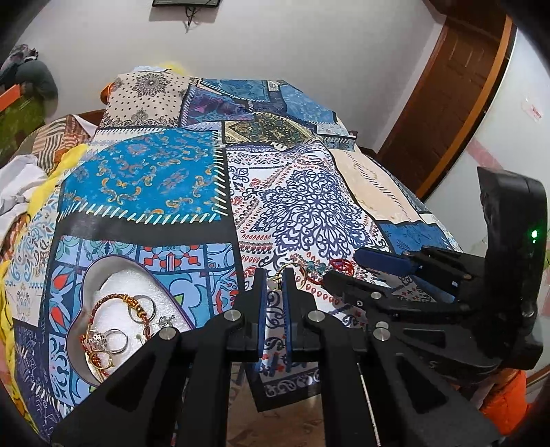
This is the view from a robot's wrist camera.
<question>distance from camera to the heart-shaped tin located at column 113, row 266?</question>
<answer>Approx. 12.3 centimetres.</answer>
<question>How much farther from the camera is the spot at pixel column 274, row 82 than the spot at pixel column 224, row 184?</question>
<answer>Approx. 45.0 centimetres.</answer>
<question>What is the depth value of the spot at pixel column 373, row 95?</question>
<answer>Approx. 153.8 centimetres.</answer>
<question>Straight-line distance, the heart-shaped tin located at column 113, row 266 to the patterned bedspread located at column 309, row 192?</question>
<answer>Approx. 19.6 centimetres.</answer>
<question>Estimate how far from the lens the patterned bedspread located at column 309, row 192 is.</question>
<answer>Approx. 21.9 centimetres.</answer>
<question>Estimate the distance that separates the spot at pixel column 204, row 253 and the spot at pixel column 274, row 82.</question>
<answer>Approx. 77.3 centimetres.</answer>
